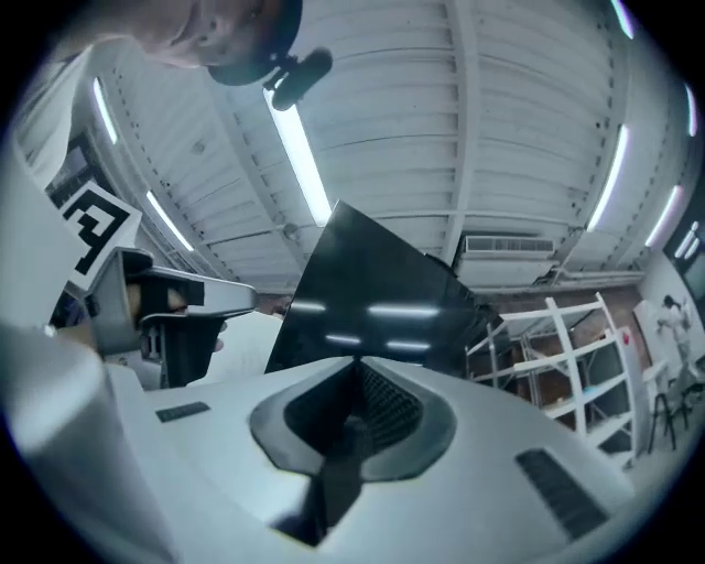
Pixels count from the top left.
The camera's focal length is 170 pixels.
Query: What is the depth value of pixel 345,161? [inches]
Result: Pixel 345,161 sits about 53.0 inches away.
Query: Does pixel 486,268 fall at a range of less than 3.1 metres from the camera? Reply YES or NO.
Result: YES
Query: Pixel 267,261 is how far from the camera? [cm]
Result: Around 258.1 centimetres.
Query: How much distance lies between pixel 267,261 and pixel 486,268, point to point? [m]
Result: Around 3.144 metres.
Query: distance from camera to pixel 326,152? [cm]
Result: The camera is 129.9 centimetres from pixel 326,152.
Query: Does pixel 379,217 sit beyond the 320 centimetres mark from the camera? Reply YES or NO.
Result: NO
